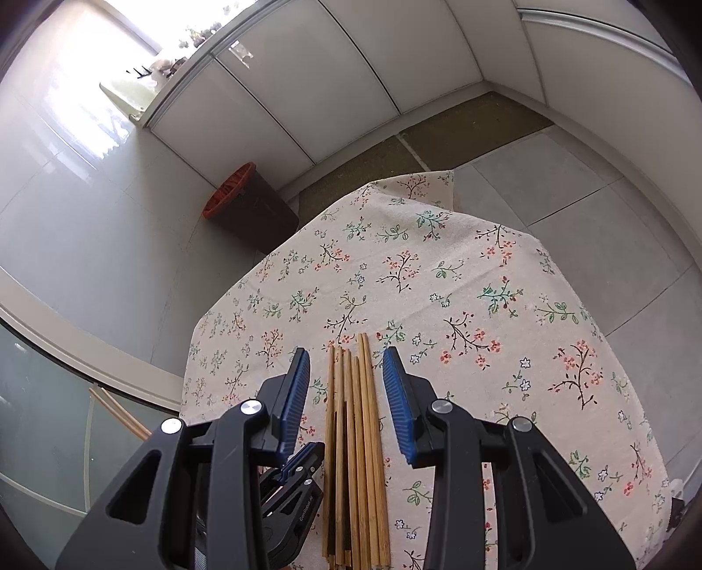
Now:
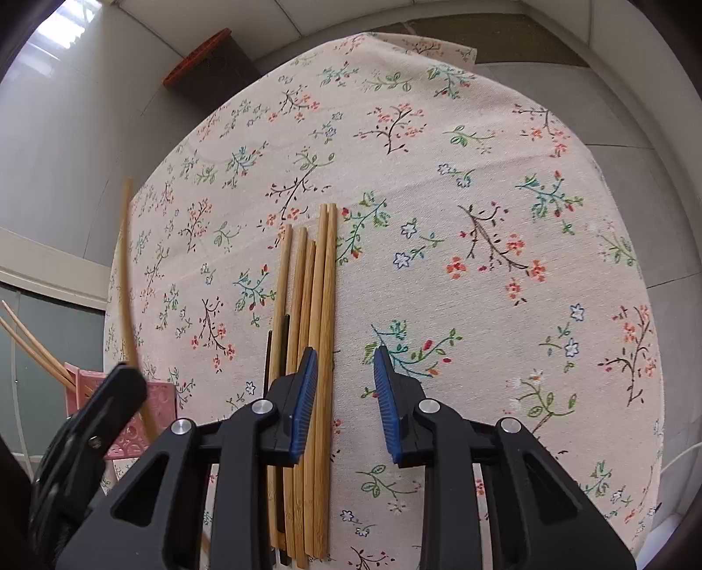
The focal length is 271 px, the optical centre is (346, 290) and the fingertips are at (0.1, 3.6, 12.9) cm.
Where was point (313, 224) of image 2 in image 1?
[356, 345]
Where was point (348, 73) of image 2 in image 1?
[364, 228]
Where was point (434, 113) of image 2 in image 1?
[424, 255]
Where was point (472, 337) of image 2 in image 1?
[460, 394]
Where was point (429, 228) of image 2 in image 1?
[428, 337]
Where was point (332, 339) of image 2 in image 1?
[377, 411]
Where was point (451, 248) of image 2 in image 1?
[442, 346]
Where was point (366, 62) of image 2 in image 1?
[375, 217]
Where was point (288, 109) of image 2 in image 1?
[327, 261]
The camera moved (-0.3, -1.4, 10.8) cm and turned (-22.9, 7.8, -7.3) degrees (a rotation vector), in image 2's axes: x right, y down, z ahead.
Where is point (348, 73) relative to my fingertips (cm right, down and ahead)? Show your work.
In image 1: (364, 228)
Lens distortion: too large to triangulate
Depth by eye ≈ 19.4 cm
Right of the camera ≈ 0.2 cm
Down from the camera ≈ -20.4 cm
Offset = (right, down, depth) − fingertips = (0.2, -20.4, 19.4) − (0.1, 3.6, 12.9) = (0.1, -24.0, 6.5) cm
Between the fingers? no
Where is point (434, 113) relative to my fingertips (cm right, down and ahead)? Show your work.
In image 1: (424, 255)
Lens distortion: too large to triangulate
Depth by eye ≈ 15.9 cm
Right of the camera ≈ 6.4 cm
Down from the camera ≈ -12.9 cm
Offset = (right, down, depth) − fingertips = (6.4, -12.9, 15.9) − (0.1, 3.6, 12.9) = (6.3, -16.5, 3.0) cm
Between the fingers? no
